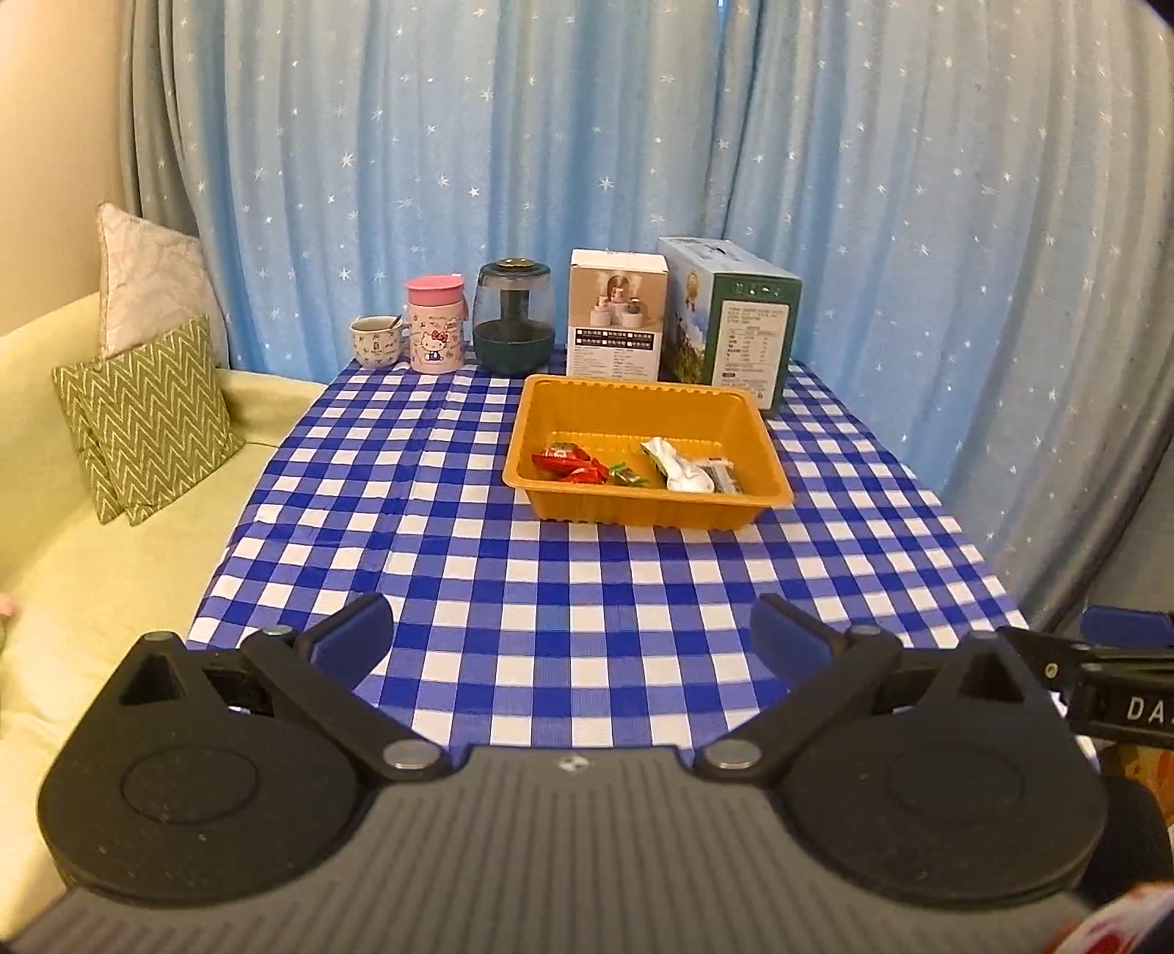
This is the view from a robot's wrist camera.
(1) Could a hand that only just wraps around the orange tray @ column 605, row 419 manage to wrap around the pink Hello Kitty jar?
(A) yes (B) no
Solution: (A)
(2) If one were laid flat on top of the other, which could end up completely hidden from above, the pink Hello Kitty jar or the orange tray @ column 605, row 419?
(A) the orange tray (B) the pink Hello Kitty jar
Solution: (B)
